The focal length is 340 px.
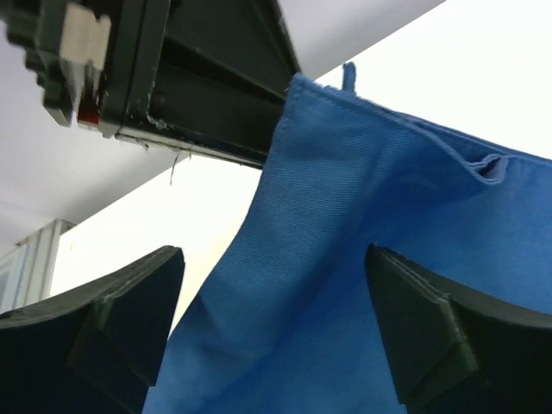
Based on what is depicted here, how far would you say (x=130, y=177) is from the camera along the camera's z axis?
17.43 inches

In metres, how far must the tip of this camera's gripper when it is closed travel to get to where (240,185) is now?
0.189

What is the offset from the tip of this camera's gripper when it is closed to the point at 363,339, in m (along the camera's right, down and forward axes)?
(0.057, 0.063, 0.057)

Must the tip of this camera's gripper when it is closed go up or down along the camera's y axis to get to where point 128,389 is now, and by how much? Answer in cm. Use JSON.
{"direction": "down", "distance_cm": 3.3}

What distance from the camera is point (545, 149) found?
0.702ft

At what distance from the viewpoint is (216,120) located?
10.7 centimetres

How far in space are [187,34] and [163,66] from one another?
0.011 m

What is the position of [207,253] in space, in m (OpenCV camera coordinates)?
(-0.061, 0.043, 0.310)

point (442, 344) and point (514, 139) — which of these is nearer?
point (442, 344)

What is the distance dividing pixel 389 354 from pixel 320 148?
0.077 metres

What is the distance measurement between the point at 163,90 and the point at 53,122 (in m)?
0.343

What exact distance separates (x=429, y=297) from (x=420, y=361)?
21mm

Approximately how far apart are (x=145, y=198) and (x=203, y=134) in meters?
0.324

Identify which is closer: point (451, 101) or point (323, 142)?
point (323, 142)

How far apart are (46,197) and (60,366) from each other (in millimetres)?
459

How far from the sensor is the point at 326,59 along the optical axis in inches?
14.66

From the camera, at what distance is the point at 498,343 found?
2.41 inches

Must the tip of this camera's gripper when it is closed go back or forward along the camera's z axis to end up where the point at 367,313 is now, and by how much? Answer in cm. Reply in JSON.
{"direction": "forward", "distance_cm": 6.3}

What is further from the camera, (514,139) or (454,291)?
(514,139)

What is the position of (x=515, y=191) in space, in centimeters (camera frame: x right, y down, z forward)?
(14.7, -0.9, 20.5)

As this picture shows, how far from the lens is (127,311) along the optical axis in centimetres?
9.5

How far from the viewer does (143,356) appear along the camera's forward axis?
0.106m

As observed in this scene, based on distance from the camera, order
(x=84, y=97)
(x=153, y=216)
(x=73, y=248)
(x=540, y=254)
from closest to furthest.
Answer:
(x=84, y=97), (x=540, y=254), (x=153, y=216), (x=73, y=248)

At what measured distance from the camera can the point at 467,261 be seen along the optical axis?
20.0 cm

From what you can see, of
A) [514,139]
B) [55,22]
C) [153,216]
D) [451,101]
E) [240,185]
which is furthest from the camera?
[153,216]

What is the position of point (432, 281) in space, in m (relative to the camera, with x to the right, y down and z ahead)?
(0.046, 0.022, 0.097)

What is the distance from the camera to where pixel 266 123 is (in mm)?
117
